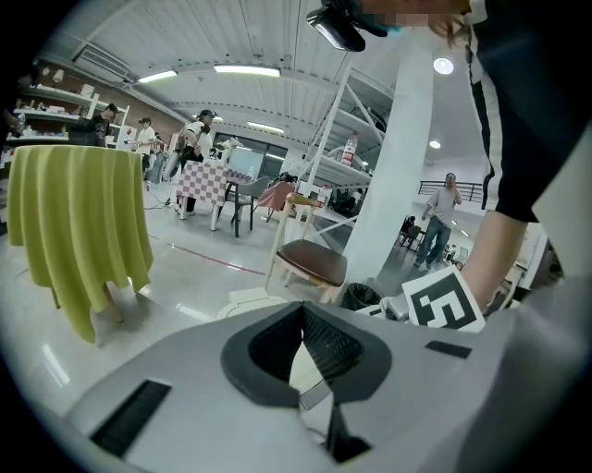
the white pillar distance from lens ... 82 cm
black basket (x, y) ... [362, 297]
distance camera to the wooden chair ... 66 cm
